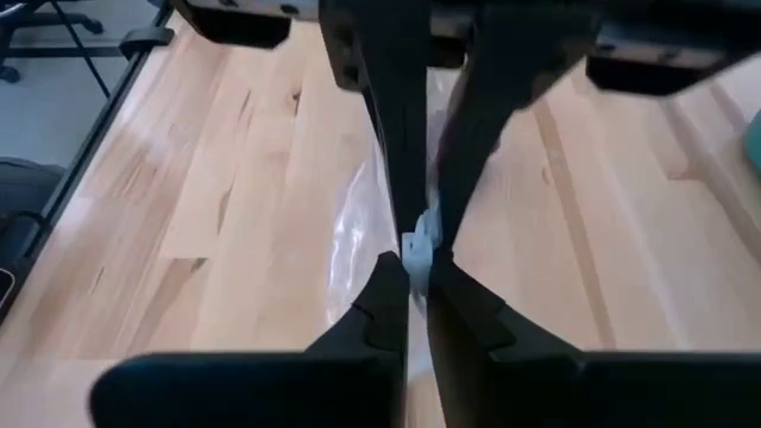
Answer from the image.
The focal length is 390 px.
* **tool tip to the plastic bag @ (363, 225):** 15.5cm.
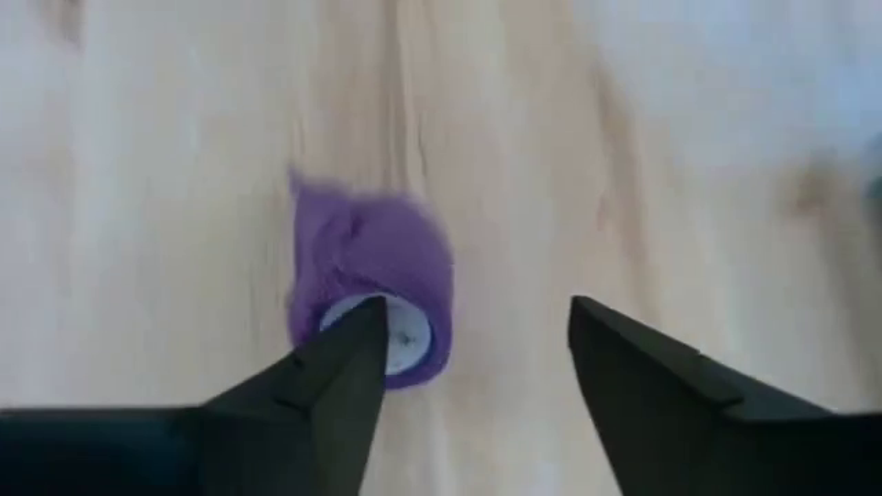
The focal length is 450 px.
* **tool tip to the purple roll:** 3.4cm.
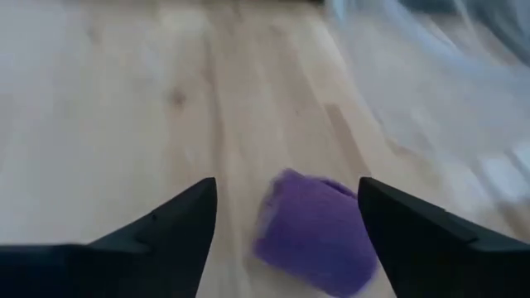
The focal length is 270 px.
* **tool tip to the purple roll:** 3.6cm.
